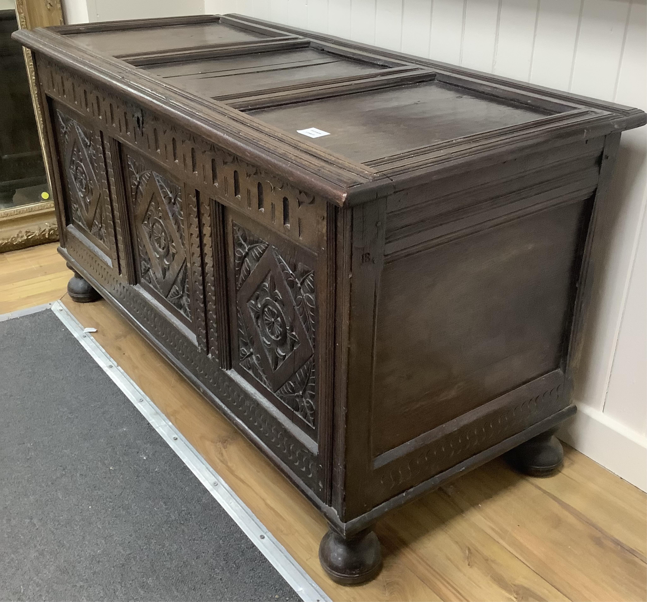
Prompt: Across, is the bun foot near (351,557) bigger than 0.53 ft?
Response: No

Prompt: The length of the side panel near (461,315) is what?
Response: About 2.2 ft

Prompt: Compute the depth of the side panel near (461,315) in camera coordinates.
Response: About 5.5 ft

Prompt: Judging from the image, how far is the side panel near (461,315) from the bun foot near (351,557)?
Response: About 1.4 ft

